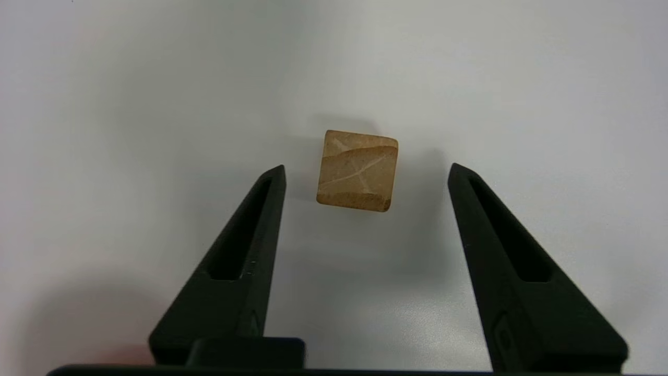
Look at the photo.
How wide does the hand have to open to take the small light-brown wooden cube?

2.4cm

